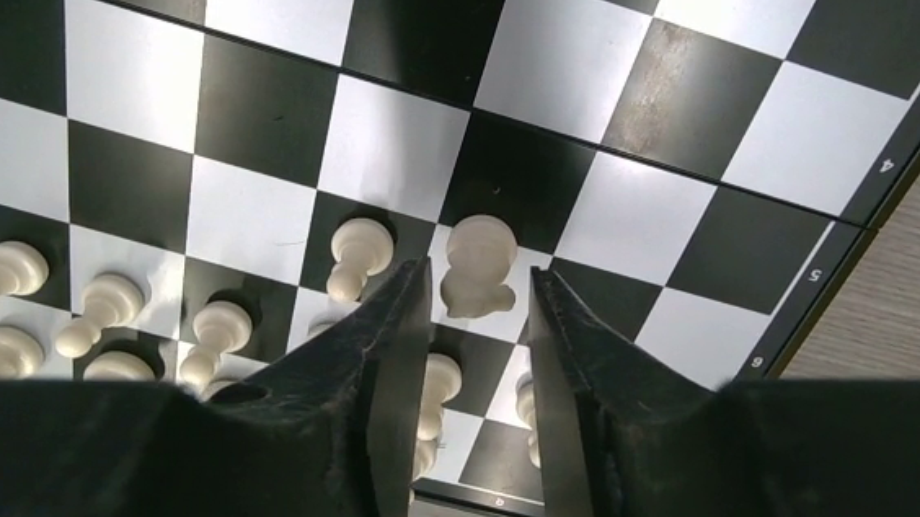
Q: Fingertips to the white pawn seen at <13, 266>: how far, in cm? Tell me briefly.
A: 12.6 centimetres, roughly.
